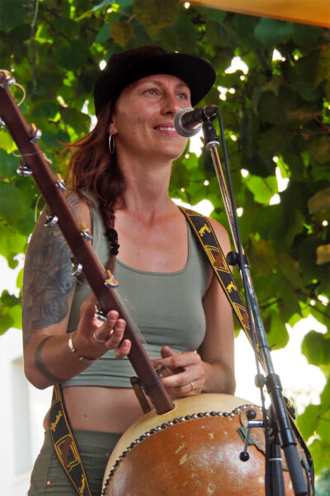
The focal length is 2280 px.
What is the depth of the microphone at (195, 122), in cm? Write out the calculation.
Edges: (173, 121), (217, 116)
True size across the view ≈ 8.7 cm
Apparent size = √((217 − 173)² + (121 − 116)²) = 44 px
Depth = focal length × true size / apparent size = 2280 × 8.7 / 44 = 450.8 cm
